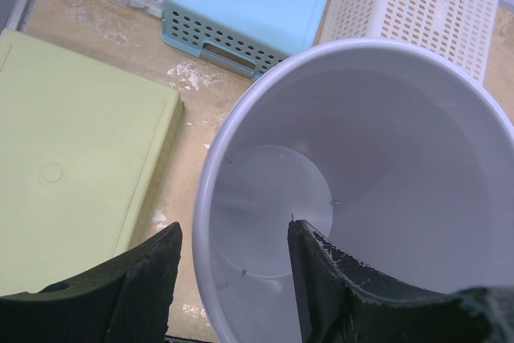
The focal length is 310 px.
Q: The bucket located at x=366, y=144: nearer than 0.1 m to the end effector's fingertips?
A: no
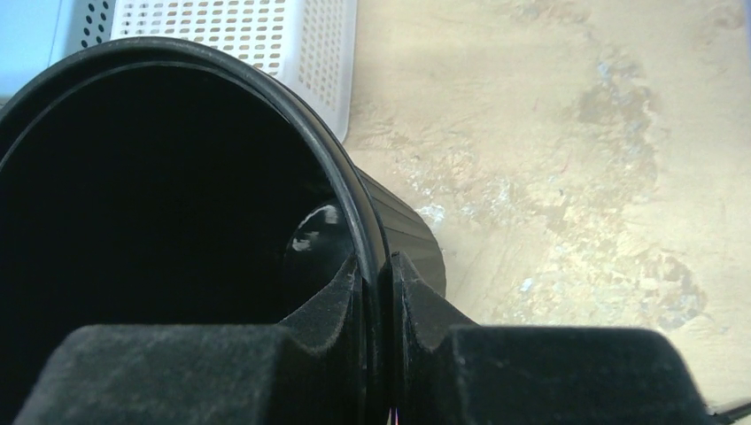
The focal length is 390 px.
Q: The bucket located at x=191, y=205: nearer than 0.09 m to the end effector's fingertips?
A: no
